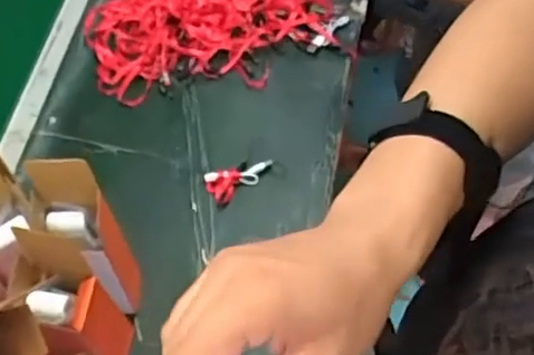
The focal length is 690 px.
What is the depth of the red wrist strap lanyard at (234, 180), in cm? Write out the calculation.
Edges: (203, 181), (274, 163)
Real span ≈ 9.4 cm
Span in the image = √((274 - 203)² + (181 - 163)²) = 73 px
Depth = focal length · real span / span in the image = 690 · 9.4 / 73 = 88.8 cm
